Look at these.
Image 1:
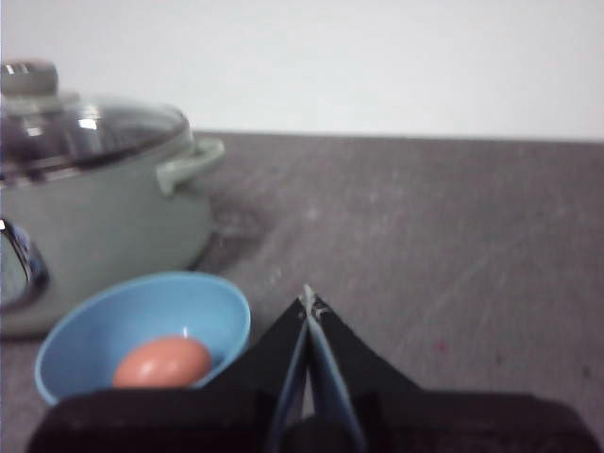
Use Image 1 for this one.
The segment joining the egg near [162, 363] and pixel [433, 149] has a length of 551 millimetres.
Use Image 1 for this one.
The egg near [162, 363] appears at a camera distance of 258 millimetres.
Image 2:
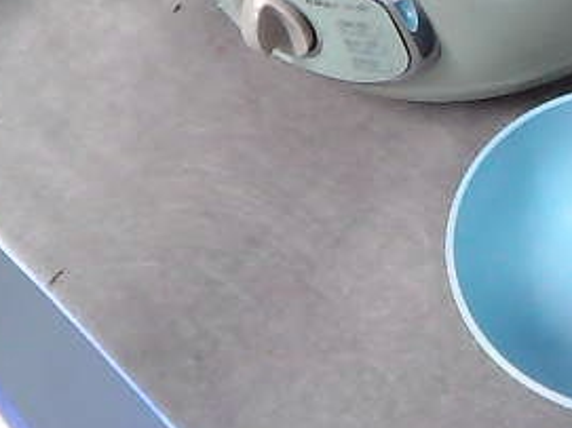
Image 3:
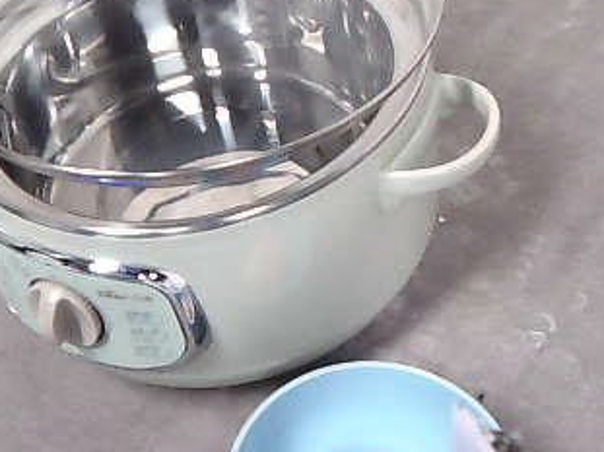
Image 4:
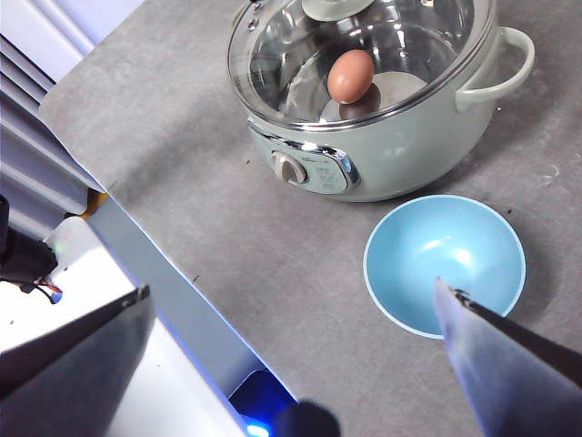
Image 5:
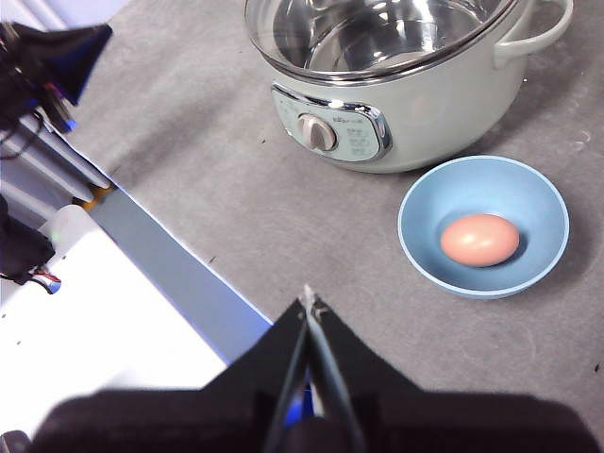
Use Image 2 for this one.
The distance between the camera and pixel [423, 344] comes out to 392 millimetres.
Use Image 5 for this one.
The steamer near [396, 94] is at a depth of 322 millimetres.
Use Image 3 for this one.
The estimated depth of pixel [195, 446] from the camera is 432 millimetres.
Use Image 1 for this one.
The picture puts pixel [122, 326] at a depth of 294 millimetres.
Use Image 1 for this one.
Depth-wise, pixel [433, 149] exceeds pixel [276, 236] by 223 millimetres.
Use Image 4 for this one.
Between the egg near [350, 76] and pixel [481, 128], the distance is 132 millimetres.
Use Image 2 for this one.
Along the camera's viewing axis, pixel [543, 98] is 416 millimetres out.
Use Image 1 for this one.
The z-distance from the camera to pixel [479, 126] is 724 millimetres.
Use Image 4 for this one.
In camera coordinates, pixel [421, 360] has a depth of 347 millimetres.
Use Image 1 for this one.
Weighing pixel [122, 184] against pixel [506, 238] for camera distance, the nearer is pixel [122, 184].
